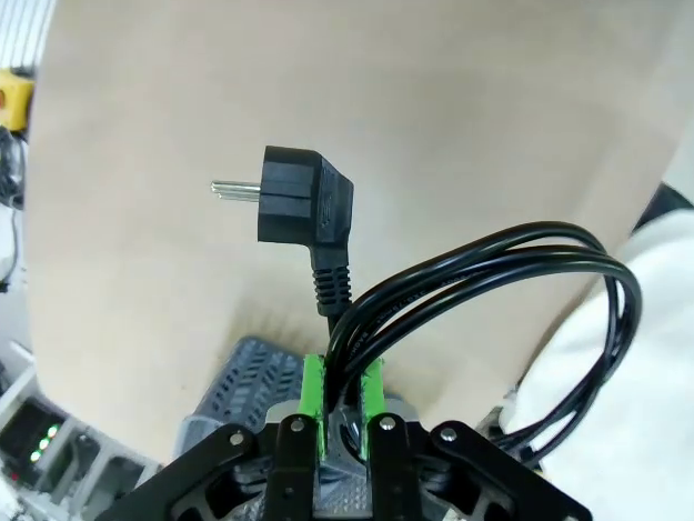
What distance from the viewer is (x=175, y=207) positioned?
0.343 m

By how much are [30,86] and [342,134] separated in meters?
0.480

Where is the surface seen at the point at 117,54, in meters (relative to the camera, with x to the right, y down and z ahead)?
(-0.203, -0.183, 0.283)

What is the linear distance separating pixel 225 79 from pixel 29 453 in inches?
98.05

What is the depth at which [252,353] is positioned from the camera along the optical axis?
0.378m

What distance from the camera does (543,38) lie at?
0.252 meters

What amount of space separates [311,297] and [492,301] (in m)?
0.168

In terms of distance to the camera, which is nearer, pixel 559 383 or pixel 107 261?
pixel 559 383

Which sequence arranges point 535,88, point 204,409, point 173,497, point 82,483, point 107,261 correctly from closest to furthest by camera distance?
point 173,497, point 535,88, point 204,409, point 107,261, point 82,483

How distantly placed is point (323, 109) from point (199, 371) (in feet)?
1.045

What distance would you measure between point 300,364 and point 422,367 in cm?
12.4

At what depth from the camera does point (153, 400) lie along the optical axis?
1.539ft

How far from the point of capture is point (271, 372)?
0.365m

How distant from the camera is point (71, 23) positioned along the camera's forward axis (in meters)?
0.268

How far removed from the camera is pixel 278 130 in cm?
30.6

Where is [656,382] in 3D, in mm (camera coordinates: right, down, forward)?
(245, 95, 240)

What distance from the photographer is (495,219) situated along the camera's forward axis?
1.051ft

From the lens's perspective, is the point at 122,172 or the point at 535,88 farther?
the point at 122,172

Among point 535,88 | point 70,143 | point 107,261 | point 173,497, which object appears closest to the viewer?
point 173,497

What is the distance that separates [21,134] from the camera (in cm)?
43.8

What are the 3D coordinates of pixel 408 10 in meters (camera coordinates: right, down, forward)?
(0.045, -0.185, 0.257)

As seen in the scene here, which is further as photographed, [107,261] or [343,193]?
[107,261]

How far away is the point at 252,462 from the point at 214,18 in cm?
31.1
